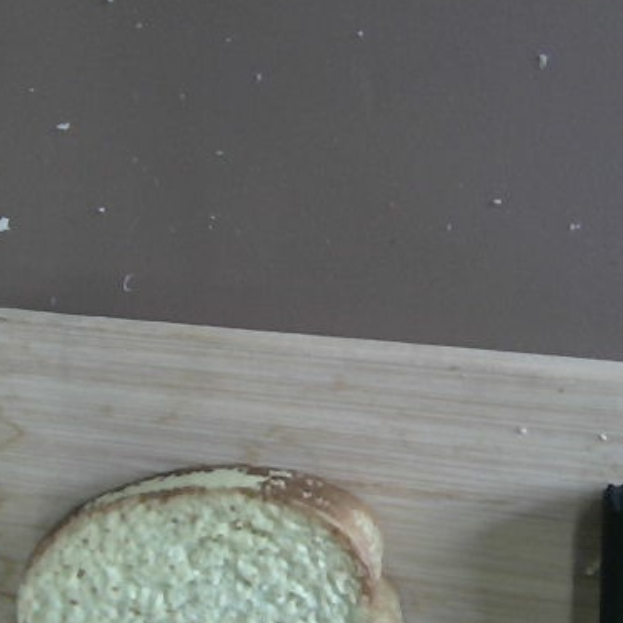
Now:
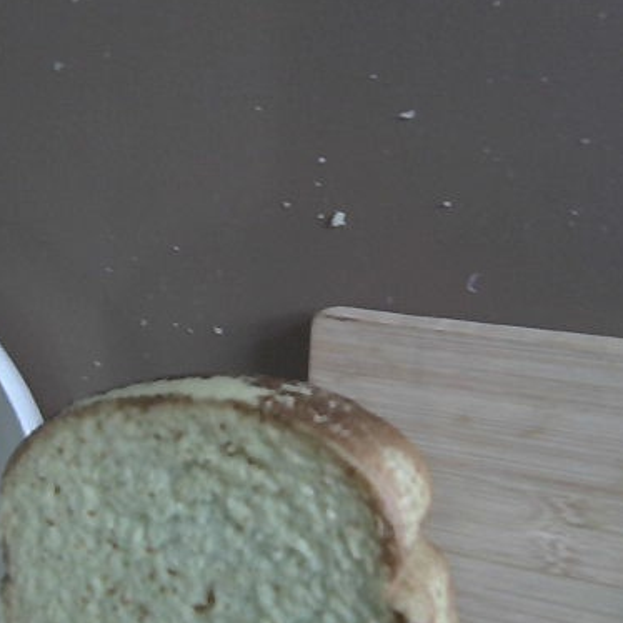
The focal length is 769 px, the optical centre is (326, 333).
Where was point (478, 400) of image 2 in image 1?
[119, 391]
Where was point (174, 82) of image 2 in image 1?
out of view
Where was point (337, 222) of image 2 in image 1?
[2, 227]
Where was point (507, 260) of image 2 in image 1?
[156, 262]
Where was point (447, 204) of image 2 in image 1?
[102, 210]
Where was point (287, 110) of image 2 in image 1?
out of view
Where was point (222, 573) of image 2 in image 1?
moved
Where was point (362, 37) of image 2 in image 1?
[19, 53]
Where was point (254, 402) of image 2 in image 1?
moved
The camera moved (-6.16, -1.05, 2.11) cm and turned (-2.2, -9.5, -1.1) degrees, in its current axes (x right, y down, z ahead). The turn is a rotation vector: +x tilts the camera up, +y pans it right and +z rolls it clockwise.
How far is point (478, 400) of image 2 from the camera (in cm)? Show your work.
Match in image 1: (119, 391)
Lens distortion: small
With the camera's turn undone = (119, 391) rotated by (2.2, 9.5, 1.1) degrees = (251, 357)
Shift in x = 251 - 478 = -227 px
Pixels from centre = 251 - 326 = -75 px
Depth = (focal length * move right - pixels from centre * move ahead) / shift = (769 * (-6.16) - (-75) * 2.11) / (-227) = (-4737.04 - (-158.25)) / (-227) = -4578.79 / (-227) = 20.2 cm
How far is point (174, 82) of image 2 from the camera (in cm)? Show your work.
Match in image 1: out of view, so can't triangulate
Estimated depth ~ 23.9 cm
